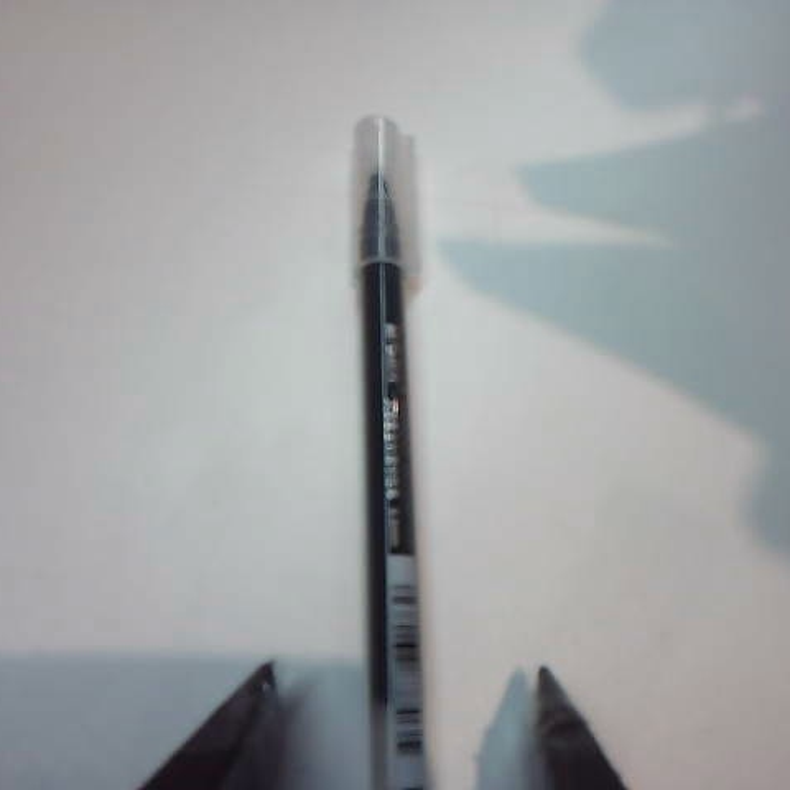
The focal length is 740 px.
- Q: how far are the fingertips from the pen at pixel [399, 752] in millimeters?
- About 13 mm.
